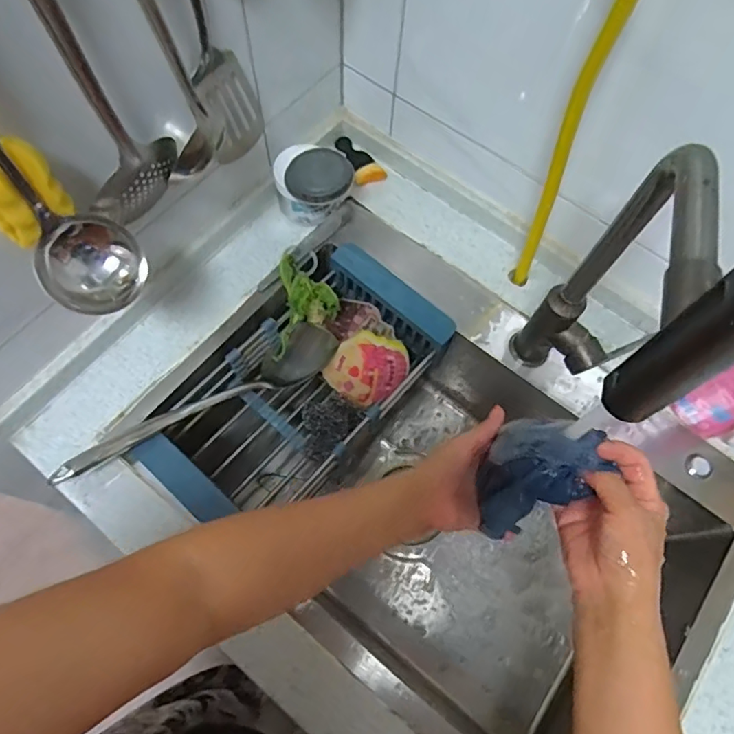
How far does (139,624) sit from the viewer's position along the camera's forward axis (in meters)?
0.294

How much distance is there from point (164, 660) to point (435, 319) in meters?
0.481

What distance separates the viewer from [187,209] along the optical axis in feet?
2.041

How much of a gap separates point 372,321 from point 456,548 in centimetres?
34.7

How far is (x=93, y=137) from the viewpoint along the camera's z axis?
17.97 inches

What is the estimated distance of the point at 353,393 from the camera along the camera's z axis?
0.679m

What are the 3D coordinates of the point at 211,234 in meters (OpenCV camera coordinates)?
(-0.201, -0.172, 0.666)

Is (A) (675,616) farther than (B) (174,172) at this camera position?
Yes

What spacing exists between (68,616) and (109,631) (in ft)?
0.078

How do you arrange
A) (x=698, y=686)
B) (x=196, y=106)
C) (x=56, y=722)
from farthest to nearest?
(x=698, y=686) → (x=196, y=106) → (x=56, y=722)

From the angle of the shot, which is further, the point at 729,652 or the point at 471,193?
the point at 471,193

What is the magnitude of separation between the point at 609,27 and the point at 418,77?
0.906 feet

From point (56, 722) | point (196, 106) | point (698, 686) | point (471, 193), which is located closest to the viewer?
point (56, 722)

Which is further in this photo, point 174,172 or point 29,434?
point 29,434

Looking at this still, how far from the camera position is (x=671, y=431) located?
2.160ft

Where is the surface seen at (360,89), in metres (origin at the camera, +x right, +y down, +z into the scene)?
(-0.009, -0.380, 0.707)

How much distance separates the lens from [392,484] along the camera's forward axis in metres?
0.428

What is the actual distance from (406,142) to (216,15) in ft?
0.997

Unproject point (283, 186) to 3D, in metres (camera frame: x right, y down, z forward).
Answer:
(-0.106, -0.228, 0.653)

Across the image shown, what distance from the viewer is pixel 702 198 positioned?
0.302 metres

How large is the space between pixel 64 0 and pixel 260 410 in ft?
1.505

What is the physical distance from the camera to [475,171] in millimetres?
681

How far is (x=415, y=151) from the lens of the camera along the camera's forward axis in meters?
0.712
